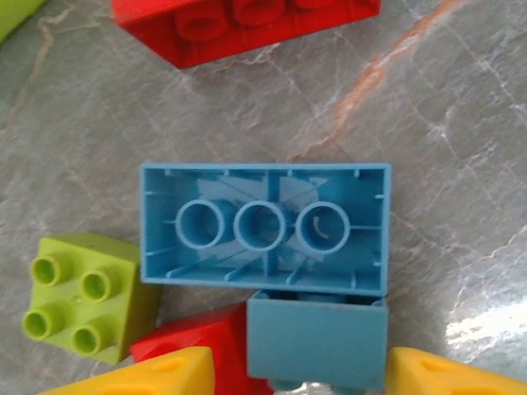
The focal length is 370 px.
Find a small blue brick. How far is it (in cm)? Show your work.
Pixel: (317, 338)
Opposite edges: (248, 339), (386, 349)
Size in the image = √((386 − 248)² + (349 − 339)²) = 138 px
Real size ≈ 3.2 cm
Depth = focal length × real size ÷ size in the image = 370 × 3.2 ÷ 138 = 8.6 cm
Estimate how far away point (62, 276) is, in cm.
10.4
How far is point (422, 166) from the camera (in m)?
0.11
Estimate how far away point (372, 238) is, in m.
0.10
